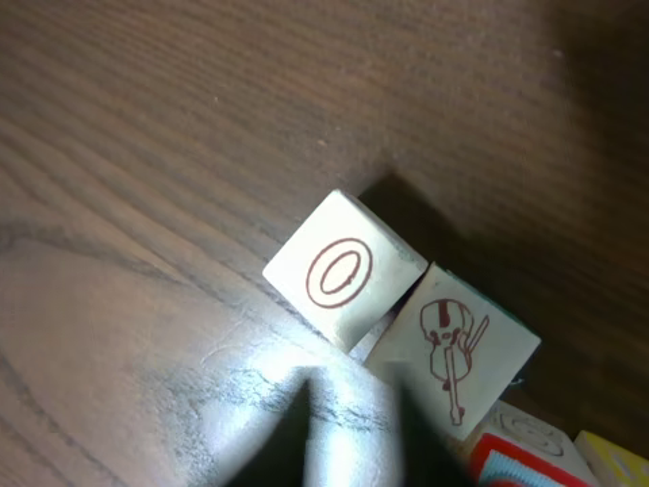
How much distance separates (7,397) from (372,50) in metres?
0.180

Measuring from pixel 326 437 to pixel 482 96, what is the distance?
0.115m

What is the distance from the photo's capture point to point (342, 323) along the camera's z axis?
10.7cm

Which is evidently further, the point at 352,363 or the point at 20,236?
the point at 20,236

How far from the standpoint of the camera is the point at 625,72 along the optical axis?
0.118 meters

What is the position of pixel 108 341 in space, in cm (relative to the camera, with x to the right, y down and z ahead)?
(-7.6, 3.5, 15.8)

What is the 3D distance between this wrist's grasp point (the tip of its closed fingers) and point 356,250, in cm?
3.5

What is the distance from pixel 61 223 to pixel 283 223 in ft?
0.278

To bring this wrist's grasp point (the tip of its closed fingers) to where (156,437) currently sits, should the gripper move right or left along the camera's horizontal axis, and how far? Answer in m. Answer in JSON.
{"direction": "left", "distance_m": 0.062}

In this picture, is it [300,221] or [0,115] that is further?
[0,115]

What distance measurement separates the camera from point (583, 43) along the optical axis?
121 millimetres

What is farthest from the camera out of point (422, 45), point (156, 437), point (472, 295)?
point (156, 437)

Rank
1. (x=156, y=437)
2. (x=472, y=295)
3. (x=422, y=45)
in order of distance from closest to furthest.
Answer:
(x=472, y=295)
(x=422, y=45)
(x=156, y=437)

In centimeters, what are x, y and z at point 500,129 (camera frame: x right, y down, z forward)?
(5.2, -3.4, 12.6)

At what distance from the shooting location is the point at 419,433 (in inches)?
2.52

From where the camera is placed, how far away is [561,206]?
122 mm

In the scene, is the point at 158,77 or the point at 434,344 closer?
the point at 434,344

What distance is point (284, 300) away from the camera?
142mm

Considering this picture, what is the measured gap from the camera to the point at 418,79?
5.19 inches

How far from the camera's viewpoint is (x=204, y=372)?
149 mm

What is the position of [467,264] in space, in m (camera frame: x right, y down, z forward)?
(0.042, 0.006, 0.128)

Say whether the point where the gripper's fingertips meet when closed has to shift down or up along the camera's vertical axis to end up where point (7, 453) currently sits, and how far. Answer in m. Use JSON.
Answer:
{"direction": "down", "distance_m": 0.044}

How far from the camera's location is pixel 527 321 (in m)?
0.124

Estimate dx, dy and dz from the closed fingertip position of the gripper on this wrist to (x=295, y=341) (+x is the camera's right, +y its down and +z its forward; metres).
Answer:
(-0.013, -0.003, 0.046)

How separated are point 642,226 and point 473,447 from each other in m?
0.077

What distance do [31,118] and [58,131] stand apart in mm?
13

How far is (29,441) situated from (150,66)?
14.3cm
